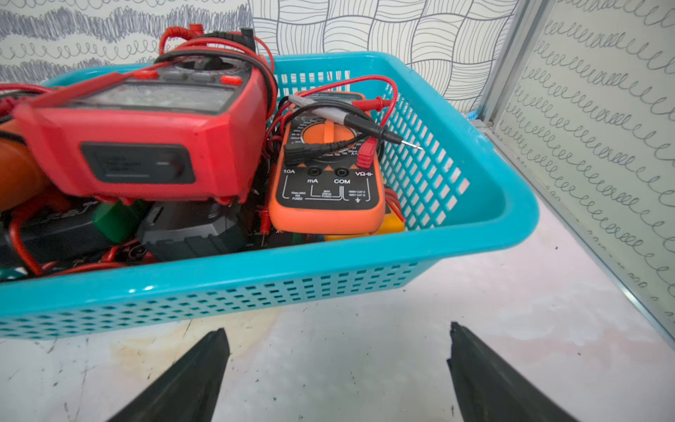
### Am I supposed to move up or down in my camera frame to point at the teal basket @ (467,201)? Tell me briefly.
Go up.

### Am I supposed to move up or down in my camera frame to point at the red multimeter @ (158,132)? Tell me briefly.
Go up.

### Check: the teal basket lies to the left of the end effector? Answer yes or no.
no

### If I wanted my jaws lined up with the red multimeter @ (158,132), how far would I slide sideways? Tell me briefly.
Should be 7.0 cm left.

